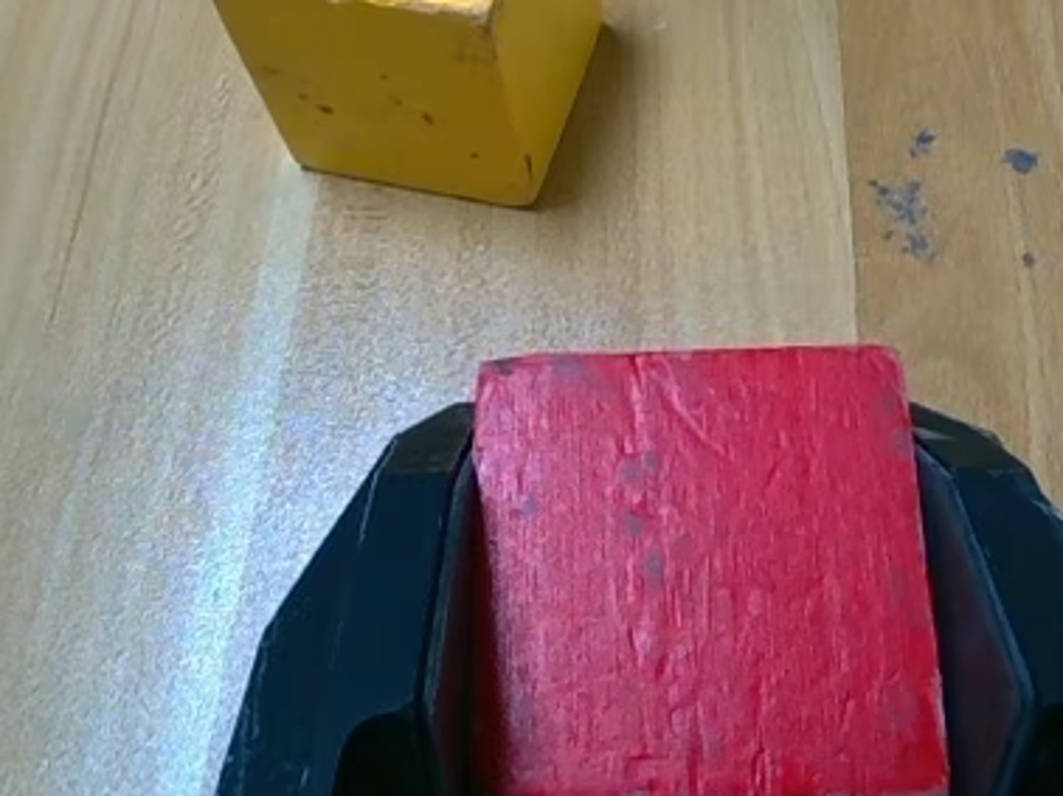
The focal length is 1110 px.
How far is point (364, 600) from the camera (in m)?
0.089
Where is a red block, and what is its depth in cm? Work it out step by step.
Location: (707, 631)
Edge pixels: (485, 576), (926, 576)
Size in pixels = 926 - 485 = 441 px
Physical size ~ 3.9 cm
Distance = focal length * physical size / size in pixels = 1110 * 3.9 / 441 = 9.8 cm
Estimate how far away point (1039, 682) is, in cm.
8.1
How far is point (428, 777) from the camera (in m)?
0.081
